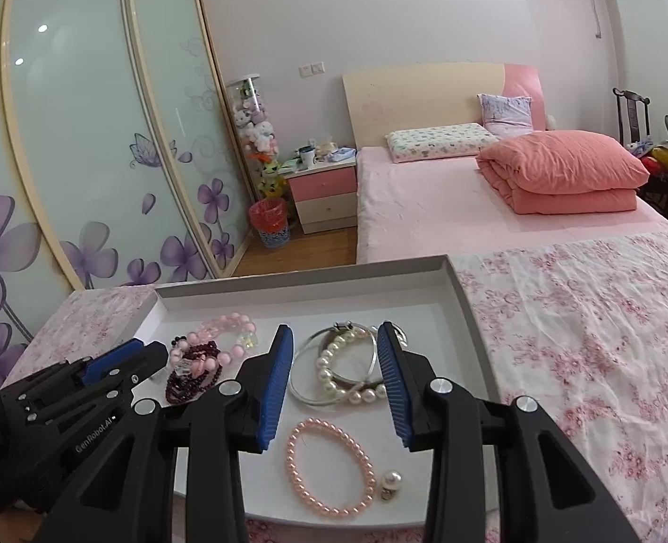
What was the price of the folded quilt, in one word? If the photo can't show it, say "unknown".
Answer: Unknown
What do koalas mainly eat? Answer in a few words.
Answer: Mostly eucalyptus leaves
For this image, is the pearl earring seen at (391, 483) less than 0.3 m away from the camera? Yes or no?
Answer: yes
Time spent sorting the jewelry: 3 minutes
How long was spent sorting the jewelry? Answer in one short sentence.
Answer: Sorting the jewelry took 3 minutes.
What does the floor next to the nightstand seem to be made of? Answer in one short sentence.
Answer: It seems to be made of wood.
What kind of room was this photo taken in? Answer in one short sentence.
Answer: It was taken in a bedroom.
